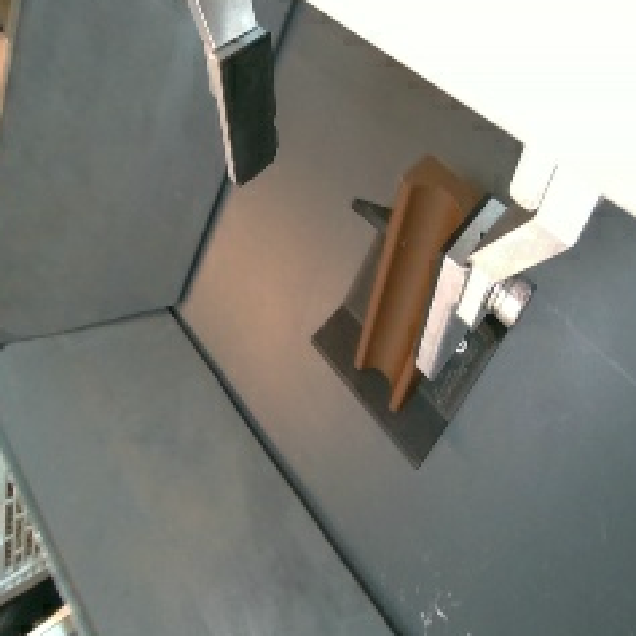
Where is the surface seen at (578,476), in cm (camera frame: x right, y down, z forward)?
(18.9, 8.6, 30.1)

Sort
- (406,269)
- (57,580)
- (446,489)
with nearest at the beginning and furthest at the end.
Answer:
(406,269) < (446,489) < (57,580)

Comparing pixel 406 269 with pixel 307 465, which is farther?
pixel 307 465

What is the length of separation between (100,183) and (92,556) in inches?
11.04

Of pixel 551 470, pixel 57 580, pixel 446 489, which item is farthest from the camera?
pixel 57 580

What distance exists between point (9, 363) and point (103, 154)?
0.737 ft

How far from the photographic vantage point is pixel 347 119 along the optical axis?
37.3 cm

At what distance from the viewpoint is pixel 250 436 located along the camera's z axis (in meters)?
0.44

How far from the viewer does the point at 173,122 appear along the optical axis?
0.41m

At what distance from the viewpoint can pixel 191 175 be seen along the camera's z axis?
43.7 centimetres

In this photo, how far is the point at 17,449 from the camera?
439mm

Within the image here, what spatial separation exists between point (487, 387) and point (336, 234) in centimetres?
16.3

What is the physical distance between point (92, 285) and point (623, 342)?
0.50 meters

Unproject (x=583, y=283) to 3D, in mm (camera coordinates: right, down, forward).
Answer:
(186, -18, 292)

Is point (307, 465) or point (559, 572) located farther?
point (307, 465)

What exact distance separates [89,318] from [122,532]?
0.639 feet

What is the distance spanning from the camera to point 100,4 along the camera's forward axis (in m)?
0.37

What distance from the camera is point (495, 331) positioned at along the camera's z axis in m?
0.28

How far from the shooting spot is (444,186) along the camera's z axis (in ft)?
0.77

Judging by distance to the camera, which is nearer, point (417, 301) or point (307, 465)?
point (417, 301)

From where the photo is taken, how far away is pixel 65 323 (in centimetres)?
48.9

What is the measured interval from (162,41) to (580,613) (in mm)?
498

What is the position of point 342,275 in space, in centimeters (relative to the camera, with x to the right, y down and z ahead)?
(2.2, -3.0, 38.7)
